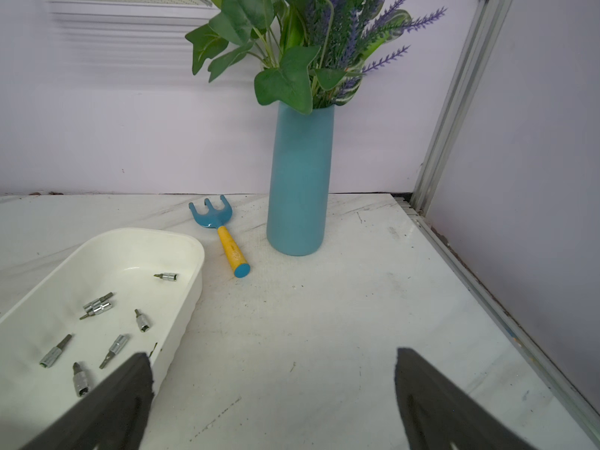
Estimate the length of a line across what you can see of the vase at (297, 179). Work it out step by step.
Actual size ≈ 8.2 cm
Opposite edges: (271, 177), (329, 182)
Size in pixels = √((329 − 271)² + (182 − 177)²) = 58 px
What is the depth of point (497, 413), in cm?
24.9
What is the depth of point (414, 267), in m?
0.40
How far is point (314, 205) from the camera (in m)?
0.37
